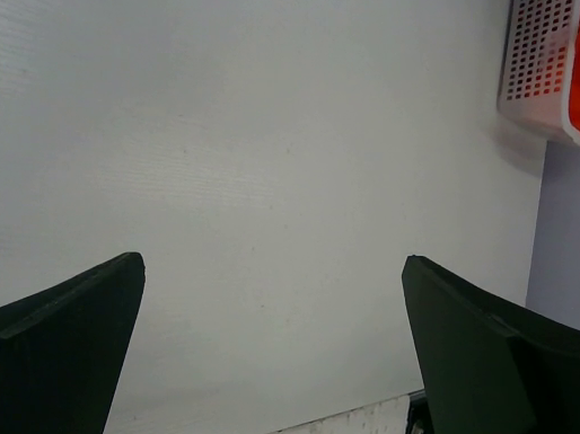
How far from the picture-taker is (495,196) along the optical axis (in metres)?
0.668

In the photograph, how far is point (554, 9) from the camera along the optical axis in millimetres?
571

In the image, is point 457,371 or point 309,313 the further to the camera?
point 309,313

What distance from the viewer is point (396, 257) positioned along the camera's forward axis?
1.684ft

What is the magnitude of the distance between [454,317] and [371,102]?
0.386m

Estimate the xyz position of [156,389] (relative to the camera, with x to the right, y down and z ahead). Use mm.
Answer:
(-100, 129, 328)

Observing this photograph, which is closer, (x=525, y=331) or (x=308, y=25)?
(x=525, y=331)

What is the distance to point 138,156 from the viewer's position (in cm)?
30.3

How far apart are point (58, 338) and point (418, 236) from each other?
48.8 centimetres

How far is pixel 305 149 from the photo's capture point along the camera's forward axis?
1.325 ft

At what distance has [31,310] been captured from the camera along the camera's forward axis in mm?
94

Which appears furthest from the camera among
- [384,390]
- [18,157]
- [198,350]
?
[384,390]

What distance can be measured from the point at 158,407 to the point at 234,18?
304mm

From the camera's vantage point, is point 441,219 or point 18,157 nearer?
point 18,157

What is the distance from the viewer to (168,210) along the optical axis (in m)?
0.321

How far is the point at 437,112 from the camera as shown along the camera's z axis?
0.541 meters

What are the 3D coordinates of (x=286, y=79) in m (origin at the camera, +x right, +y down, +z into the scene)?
(-0.003, -0.119, 0.381)

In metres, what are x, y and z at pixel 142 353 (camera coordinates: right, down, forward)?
(-0.107, 0.099, 0.318)

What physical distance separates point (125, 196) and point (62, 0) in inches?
4.95

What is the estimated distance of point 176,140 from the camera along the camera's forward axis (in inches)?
12.59

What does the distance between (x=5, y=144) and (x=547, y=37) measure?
0.630 meters

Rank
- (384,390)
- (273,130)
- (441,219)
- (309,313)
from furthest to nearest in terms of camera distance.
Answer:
(441,219) > (384,390) > (309,313) > (273,130)

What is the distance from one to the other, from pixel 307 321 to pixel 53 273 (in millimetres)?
234
